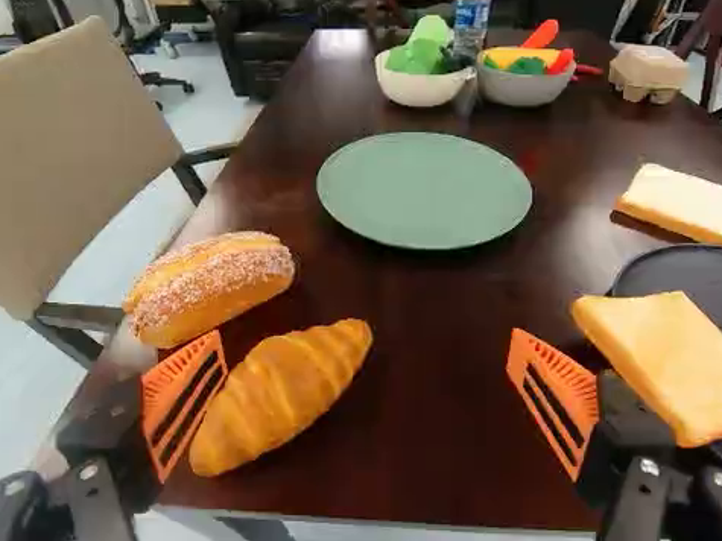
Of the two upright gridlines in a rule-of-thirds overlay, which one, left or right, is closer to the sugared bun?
left
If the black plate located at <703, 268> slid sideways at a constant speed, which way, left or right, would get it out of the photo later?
left
